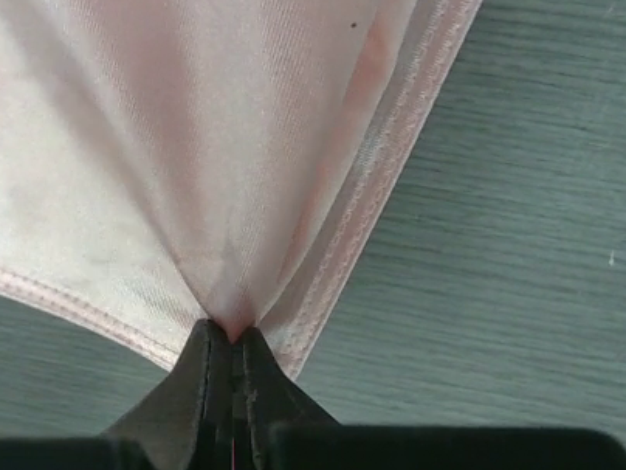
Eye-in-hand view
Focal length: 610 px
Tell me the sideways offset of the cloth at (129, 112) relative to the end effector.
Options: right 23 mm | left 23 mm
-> left 23 mm
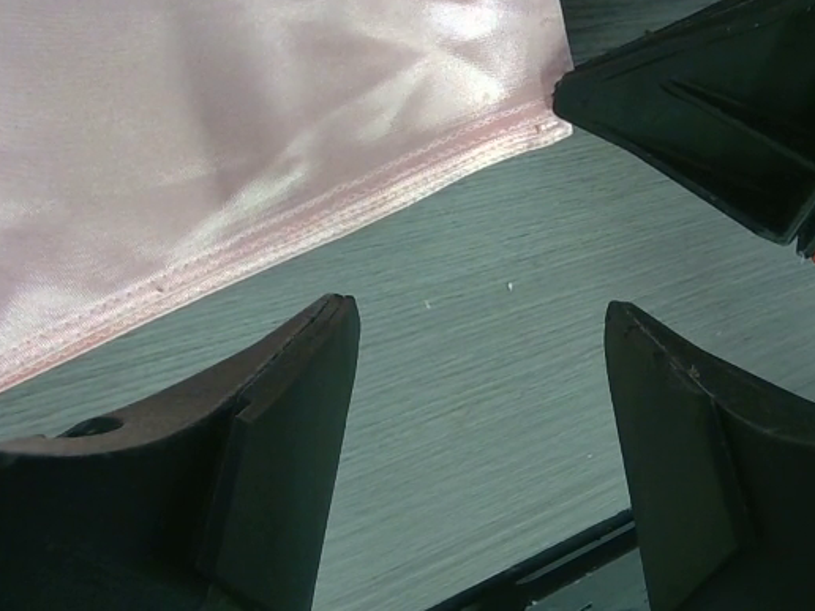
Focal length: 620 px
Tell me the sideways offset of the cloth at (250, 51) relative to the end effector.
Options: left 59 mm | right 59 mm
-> left 59 mm
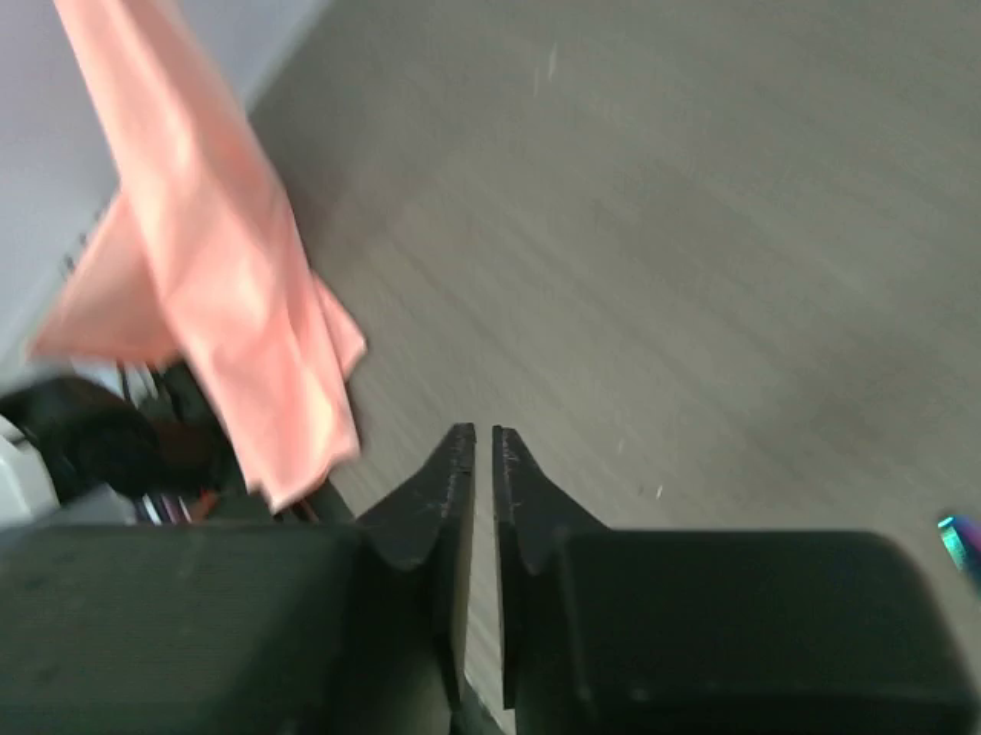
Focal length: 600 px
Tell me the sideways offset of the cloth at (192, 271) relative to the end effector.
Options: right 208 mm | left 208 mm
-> left 208 mm
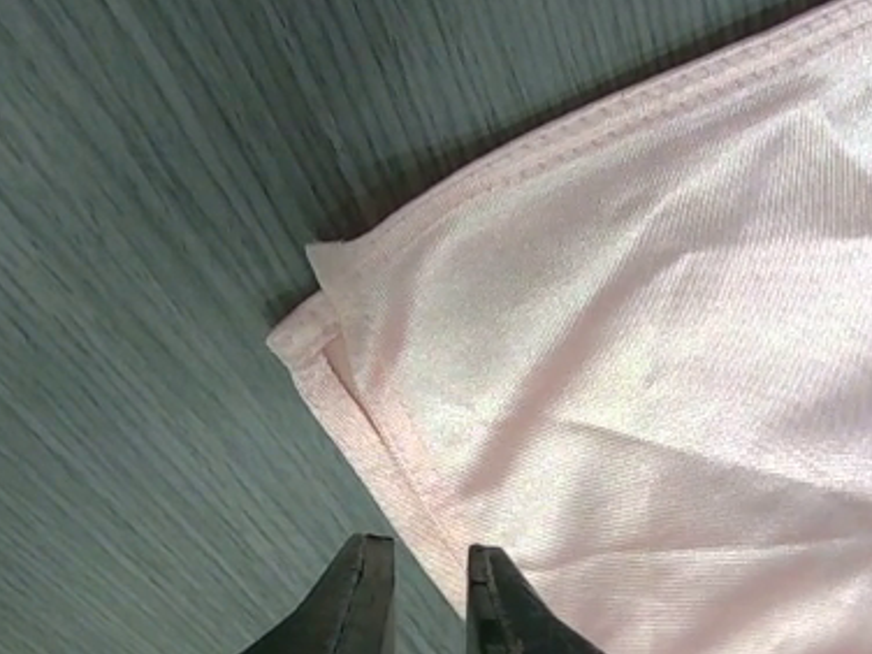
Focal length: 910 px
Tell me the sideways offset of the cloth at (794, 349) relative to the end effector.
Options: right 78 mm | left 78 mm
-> right 78 mm
